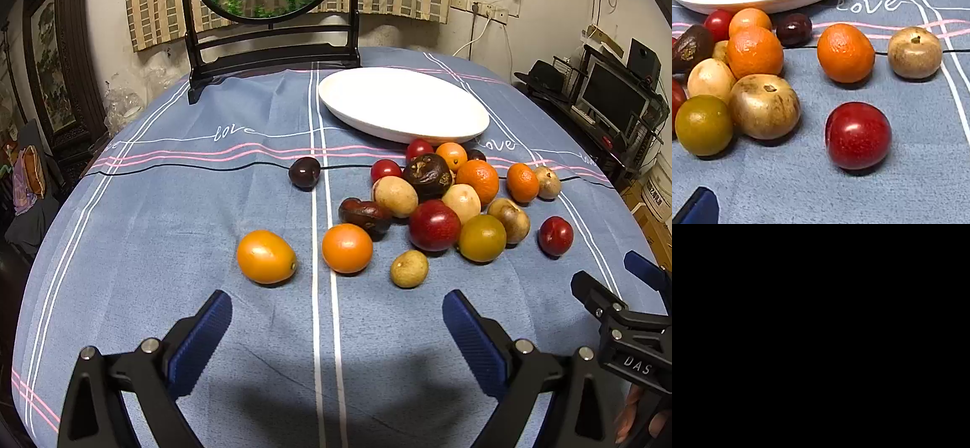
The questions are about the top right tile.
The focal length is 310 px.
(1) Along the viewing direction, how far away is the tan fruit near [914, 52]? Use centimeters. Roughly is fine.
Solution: 22
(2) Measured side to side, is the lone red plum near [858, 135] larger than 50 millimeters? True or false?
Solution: false
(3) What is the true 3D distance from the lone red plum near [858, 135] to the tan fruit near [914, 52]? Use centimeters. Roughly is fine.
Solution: 9
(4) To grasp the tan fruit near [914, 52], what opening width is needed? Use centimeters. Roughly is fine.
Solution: 4
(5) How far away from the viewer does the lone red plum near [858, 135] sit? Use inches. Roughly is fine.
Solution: 6
